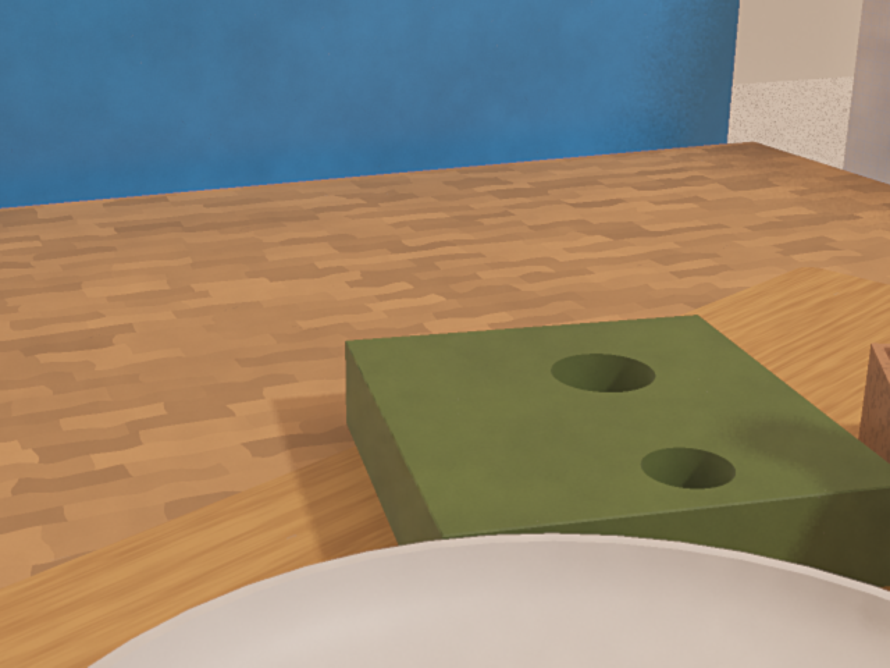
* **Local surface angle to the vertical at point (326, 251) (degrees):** 90 deg
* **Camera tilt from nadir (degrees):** 70 deg
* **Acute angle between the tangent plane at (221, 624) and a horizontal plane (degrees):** 82 deg
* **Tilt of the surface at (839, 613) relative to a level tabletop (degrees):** 76 deg
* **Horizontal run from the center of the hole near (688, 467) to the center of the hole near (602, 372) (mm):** 76 mm
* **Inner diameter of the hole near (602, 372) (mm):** 36 mm
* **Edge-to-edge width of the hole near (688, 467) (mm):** 28 mm
